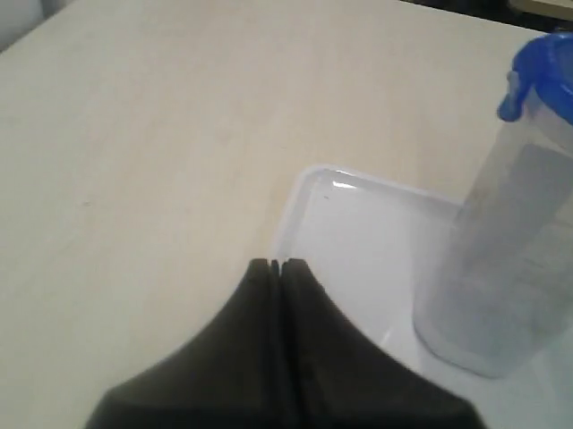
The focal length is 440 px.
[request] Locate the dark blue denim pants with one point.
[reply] I can't tell, because I don't see any dark blue denim pants.
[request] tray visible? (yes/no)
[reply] Yes.
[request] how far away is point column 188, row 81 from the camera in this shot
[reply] 434 millimeters.
